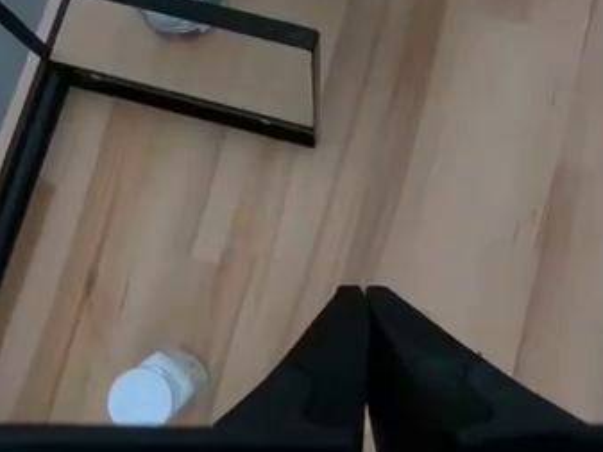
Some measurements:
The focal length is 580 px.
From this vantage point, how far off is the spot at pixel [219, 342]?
Close to 0.429 m.
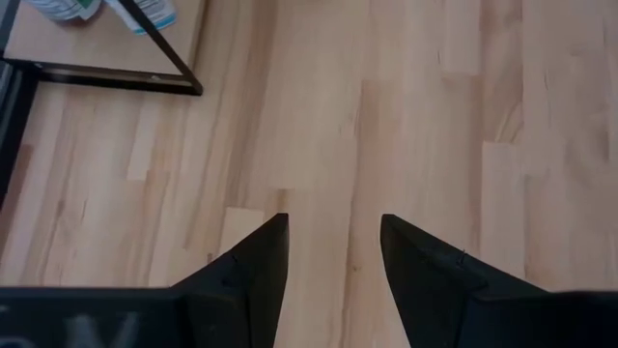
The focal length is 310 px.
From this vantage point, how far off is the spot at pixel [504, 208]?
Close to 0.335 m.
